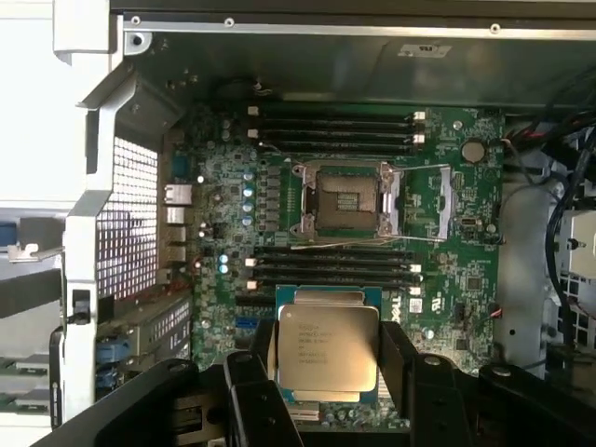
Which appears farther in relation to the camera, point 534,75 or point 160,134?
point 160,134

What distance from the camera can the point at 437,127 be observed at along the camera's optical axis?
13.47 inches

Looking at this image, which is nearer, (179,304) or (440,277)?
(179,304)

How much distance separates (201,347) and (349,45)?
0.959 feet

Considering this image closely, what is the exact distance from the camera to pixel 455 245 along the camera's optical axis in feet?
1.132

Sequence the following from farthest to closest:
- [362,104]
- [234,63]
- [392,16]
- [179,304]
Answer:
[362,104] > [179,304] > [234,63] > [392,16]

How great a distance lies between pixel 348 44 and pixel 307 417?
31.3cm

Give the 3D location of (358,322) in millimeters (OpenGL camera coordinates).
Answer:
(22, -35, -134)

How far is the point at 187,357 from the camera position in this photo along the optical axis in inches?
13.58

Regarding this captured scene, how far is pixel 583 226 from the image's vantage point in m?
0.260

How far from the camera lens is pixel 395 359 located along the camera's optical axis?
0.376 feet

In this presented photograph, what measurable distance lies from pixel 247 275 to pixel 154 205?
0.346 feet

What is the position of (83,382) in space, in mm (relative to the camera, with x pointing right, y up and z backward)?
(-118, -86, -201)

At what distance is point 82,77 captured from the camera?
0.657ft

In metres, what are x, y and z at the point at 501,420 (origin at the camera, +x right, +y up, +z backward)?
(0.051, -0.048, -0.090)

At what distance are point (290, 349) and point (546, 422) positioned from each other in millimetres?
80

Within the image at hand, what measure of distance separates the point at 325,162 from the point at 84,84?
204 millimetres

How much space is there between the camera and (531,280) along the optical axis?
1.156ft

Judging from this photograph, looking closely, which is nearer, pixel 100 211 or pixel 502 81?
pixel 100 211

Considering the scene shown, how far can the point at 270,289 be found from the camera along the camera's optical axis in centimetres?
34.9

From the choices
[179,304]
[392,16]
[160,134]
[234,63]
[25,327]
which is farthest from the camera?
[25,327]

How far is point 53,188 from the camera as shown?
372 millimetres
